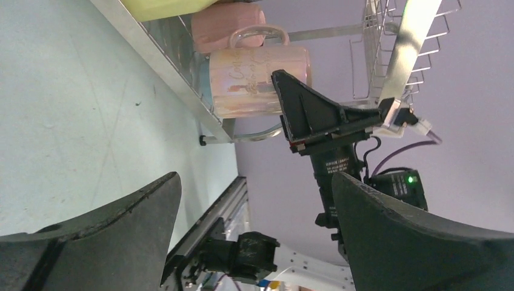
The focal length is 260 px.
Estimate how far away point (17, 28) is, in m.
0.230
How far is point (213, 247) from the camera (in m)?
0.528
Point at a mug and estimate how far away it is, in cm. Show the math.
Location: (241, 66)
Endpoints: (209, 74), (310, 66)
Size in pixels = sqrt((310 - 209)^2 + (74 - 66)^2) = 101 px
Actual size: about 11.4 cm
Distance = focal length * actual size / size in pixels = 260 * 11.4 / 101 = 29.3 cm
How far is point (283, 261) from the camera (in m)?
0.495
